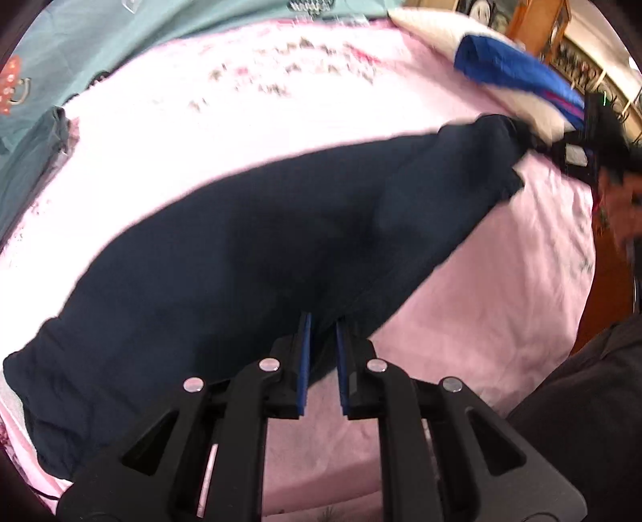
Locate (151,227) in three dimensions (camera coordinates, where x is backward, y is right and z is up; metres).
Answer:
(-0.154, -0.128, 0.021)

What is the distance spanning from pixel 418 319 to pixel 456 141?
178 millimetres

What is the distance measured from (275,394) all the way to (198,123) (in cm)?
28.8

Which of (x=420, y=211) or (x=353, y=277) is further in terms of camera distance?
(x=420, y=211)

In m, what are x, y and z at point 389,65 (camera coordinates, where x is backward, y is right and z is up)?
(-0.374, 0.137, 0.381)

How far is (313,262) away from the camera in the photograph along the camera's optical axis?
0.16 metres

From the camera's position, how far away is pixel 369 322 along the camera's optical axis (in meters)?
0.15

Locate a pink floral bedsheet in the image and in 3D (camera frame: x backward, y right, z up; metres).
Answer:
[249,120], at (-0.242, -0.081, 0.153)

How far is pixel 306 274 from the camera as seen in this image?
0.15m

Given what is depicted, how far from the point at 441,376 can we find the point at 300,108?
307mm

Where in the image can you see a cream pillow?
[441, 36]

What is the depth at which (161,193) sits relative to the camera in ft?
0.64

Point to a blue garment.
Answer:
[513,76]

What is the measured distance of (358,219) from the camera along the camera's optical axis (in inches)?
6.68

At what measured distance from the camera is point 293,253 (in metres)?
0.16

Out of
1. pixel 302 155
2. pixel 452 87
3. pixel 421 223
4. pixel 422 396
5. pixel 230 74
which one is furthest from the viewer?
pixel 452 87

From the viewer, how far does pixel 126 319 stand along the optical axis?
5.02 inches

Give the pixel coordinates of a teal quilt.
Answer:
(120,43)

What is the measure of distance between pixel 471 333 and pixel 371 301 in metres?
0.10

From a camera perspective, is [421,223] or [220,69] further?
[220,69]

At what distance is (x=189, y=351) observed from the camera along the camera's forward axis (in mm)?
127
